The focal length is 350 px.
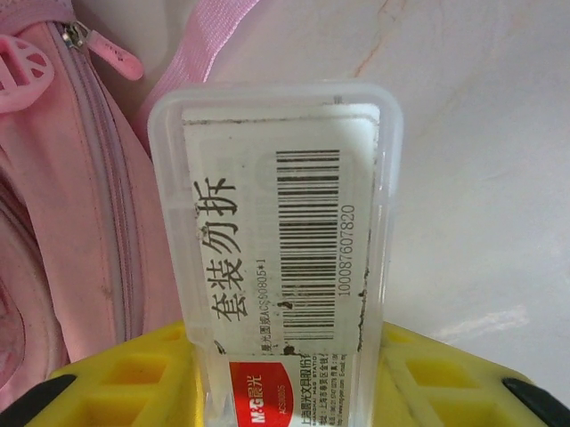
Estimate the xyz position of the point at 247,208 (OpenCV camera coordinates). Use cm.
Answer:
(-0.7, -0.1, 6.9)

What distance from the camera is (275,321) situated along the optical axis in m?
0.076

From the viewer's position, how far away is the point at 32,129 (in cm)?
15.6

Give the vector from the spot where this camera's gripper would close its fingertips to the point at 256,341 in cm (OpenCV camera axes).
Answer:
(-0.7, -0.6, -1.7)

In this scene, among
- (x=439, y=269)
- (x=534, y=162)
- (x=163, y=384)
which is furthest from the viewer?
(x=439, y=269)

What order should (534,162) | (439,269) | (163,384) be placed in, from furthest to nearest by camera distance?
(439,269)
(534,162)
(163,384)

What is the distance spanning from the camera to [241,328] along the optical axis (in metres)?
0.076

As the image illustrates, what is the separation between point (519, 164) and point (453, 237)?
37mm

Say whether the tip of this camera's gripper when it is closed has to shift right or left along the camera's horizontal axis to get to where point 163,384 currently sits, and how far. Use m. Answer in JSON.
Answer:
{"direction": "left", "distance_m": 0.023}

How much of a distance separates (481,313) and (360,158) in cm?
12.1

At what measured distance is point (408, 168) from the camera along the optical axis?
0.145 metres

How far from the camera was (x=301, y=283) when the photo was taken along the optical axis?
0.073 m

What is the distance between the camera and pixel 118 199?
168mm

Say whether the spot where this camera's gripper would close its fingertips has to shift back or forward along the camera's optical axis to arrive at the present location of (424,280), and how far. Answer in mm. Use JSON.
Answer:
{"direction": "forward", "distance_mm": 61}

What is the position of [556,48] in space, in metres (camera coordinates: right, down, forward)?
(0.091, -0.054, 0.115)

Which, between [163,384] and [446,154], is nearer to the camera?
[163,384]

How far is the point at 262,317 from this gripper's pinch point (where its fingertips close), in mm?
22

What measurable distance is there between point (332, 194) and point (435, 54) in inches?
3.83

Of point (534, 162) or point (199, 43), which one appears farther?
point (199, 43)

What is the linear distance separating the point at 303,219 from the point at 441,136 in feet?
0.310

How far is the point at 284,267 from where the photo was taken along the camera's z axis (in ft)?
0.236

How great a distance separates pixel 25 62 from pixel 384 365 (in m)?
0.183

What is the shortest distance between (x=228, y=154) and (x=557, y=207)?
0.413 feet

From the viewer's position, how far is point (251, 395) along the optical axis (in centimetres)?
8.2

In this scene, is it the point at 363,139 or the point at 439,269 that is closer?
the point at 363,139

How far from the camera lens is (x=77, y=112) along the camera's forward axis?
162 millimetres

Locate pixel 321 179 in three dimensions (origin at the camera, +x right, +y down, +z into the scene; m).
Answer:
(0.007, -0.006, 0.067)
